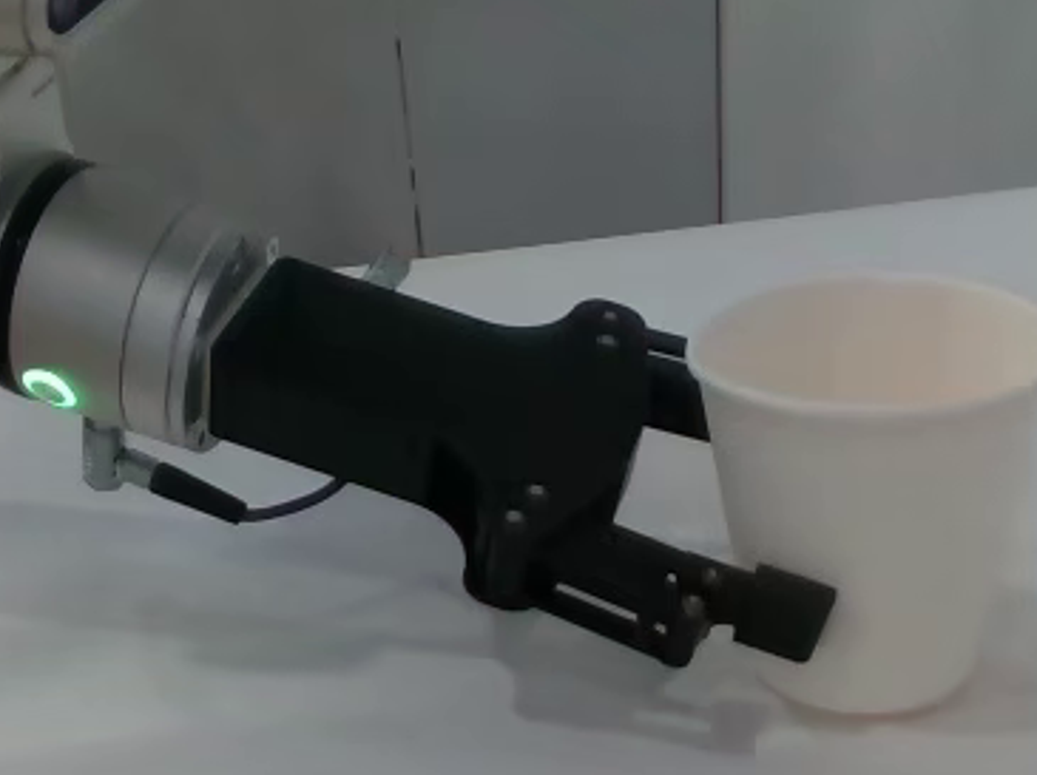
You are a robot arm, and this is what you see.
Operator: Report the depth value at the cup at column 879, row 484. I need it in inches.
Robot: Estimated at 13.8 in.
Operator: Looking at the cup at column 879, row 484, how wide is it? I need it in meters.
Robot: It measures about 0.064 m.
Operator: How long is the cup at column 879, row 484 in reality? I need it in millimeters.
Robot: 101 mm or so.
